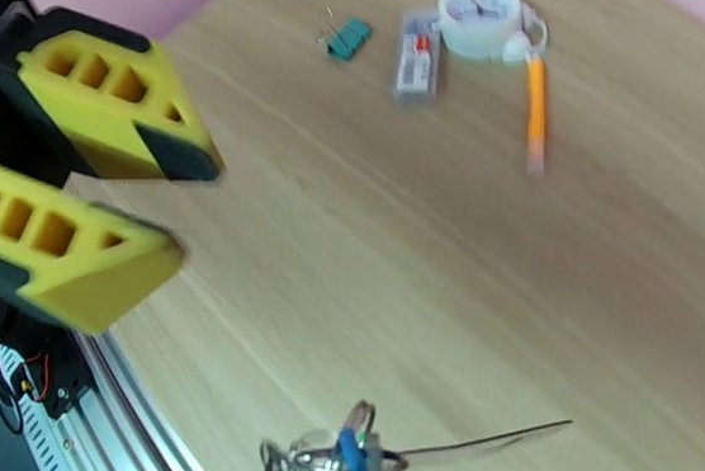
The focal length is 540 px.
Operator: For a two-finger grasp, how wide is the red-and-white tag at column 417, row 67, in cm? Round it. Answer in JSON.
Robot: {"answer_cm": 4}
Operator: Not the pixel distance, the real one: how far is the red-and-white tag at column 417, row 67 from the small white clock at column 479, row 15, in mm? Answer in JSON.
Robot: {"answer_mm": 89}
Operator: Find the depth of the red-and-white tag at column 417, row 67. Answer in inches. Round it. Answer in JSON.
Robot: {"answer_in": 20}
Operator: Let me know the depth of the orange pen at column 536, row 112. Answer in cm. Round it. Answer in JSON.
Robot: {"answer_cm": 46}
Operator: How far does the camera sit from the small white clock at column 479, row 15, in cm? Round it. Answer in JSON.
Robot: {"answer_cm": 50}
